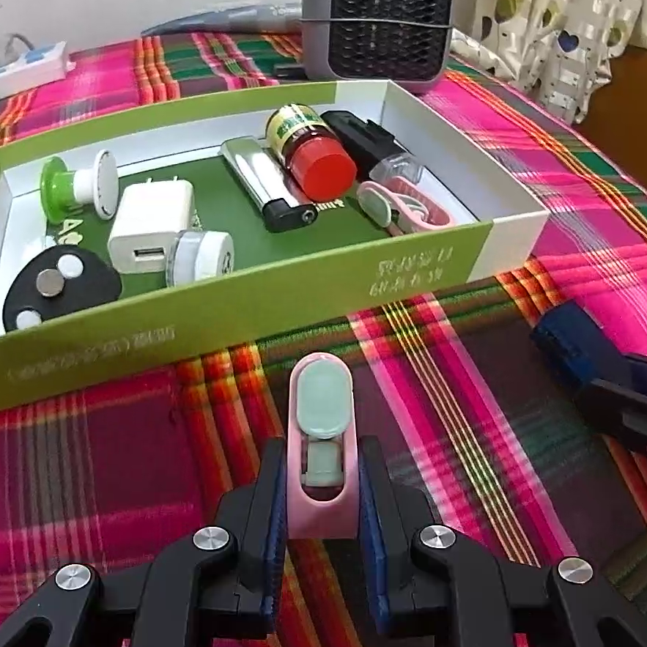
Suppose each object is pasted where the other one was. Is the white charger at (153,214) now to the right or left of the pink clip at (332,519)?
right
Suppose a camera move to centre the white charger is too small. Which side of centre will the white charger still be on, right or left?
left
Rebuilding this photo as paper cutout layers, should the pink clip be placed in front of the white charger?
yes
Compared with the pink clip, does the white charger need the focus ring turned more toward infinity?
yes
